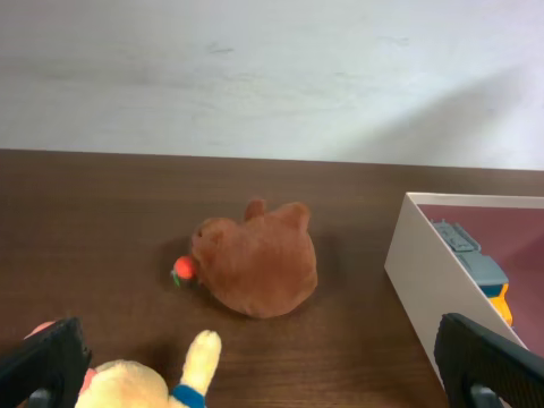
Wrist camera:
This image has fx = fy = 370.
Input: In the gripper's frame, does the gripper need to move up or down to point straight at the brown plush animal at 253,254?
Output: The gripper should go down.
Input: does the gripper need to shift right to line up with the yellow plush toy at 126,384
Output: no
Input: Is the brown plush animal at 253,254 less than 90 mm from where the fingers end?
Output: no
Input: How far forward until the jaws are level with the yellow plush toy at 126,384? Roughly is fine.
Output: Something like 6 cm.
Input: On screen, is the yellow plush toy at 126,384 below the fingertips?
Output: Yes.
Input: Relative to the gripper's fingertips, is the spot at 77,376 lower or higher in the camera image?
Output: In the camera image, the spot at 77,376 appears lower than the gripper's fingertips.
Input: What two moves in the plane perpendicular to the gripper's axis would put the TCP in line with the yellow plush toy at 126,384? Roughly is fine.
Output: It's 7 cm left and 10 cm down.
